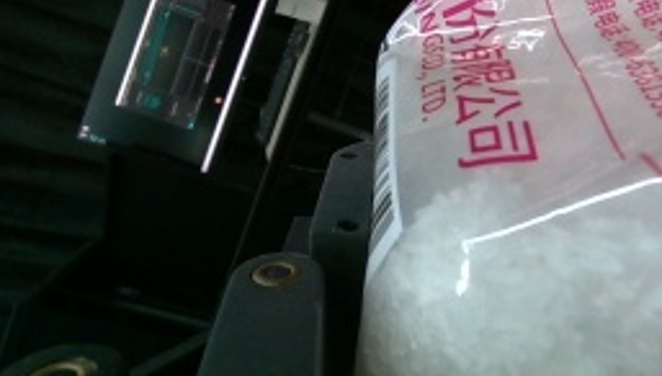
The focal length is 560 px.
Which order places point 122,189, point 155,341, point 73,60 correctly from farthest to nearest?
point 73,60, point 122,189, point 155,341

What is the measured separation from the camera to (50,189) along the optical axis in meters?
2.349

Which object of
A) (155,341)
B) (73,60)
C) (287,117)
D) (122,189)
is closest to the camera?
(287,117)

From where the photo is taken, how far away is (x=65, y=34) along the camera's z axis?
7.354 feet

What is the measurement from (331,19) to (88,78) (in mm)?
1334

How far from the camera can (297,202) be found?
180.0 cm

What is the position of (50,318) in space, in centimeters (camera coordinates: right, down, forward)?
(-77.6, 36.6, 169.3)

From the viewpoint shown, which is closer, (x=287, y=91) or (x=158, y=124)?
(x=287, y=91)

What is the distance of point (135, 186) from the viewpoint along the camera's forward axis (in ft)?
6.438

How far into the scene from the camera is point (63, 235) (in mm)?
2375

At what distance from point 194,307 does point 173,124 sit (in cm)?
66.0

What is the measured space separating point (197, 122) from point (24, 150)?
94.1 centimetres

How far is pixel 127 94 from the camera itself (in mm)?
1767

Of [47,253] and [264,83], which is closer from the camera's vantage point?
[264,83]

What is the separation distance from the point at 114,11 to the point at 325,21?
124.7 cm

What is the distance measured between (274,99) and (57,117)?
1105 millimetres

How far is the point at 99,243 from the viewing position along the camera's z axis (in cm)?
206.5

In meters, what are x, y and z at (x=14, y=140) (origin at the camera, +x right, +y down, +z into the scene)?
(-1.190, -0.181, 2.323)

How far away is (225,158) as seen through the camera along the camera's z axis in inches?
71.98

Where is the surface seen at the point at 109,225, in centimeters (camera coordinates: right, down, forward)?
(-73.4, 12.6, 201.3)

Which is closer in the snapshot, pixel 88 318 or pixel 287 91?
pixel 287 91

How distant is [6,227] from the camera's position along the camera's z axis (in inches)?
93.74

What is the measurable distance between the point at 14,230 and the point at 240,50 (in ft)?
4.261
